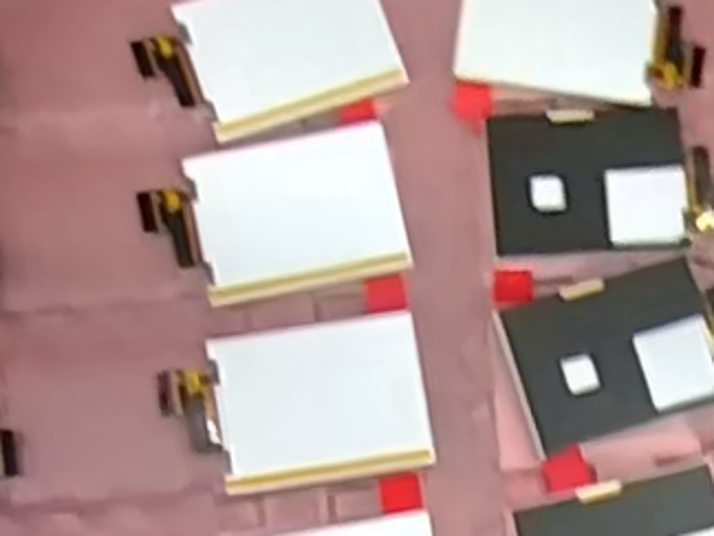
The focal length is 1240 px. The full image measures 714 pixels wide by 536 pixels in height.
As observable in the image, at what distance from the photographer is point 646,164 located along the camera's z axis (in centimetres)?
28.7

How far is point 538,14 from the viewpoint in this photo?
0.30 m

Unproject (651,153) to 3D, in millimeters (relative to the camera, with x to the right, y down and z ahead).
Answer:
(68, -27, 287)

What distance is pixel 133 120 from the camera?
0.29m

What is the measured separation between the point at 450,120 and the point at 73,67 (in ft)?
0.29

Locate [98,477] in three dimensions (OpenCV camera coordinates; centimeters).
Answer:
(-5.7, 4.6, 27.4)

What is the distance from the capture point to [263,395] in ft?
0.91

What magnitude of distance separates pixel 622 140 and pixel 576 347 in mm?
50

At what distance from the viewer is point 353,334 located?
281mm

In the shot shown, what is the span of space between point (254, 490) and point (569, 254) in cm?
9.0

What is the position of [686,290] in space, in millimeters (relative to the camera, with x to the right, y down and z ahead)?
(76, 5, 282)

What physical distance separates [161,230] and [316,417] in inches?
2.17

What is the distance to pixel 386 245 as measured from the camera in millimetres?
284

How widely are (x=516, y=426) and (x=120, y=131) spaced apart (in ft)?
0.37

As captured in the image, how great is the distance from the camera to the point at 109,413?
275 mm

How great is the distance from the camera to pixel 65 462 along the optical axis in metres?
0.27

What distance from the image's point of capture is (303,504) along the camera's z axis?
0.911ft

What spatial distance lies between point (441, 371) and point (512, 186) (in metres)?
0.05
